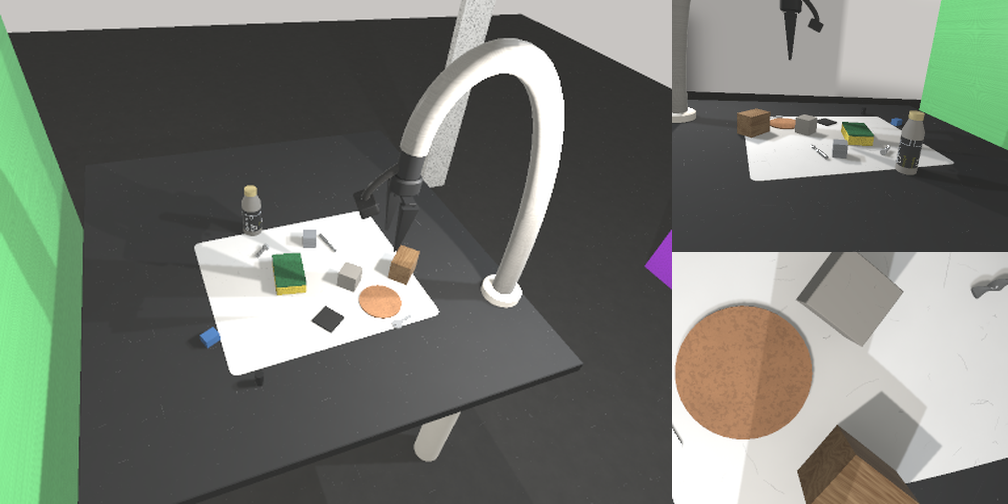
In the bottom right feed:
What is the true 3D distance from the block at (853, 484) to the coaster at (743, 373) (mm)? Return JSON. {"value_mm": 107}
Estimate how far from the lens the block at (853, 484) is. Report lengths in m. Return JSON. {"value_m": 0.252}
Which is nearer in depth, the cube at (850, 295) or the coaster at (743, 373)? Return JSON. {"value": "cube"}
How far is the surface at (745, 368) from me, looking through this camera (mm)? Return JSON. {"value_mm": 266}
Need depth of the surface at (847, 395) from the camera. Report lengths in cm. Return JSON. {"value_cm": 29.3}
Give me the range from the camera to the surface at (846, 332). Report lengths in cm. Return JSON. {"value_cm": 23.7}
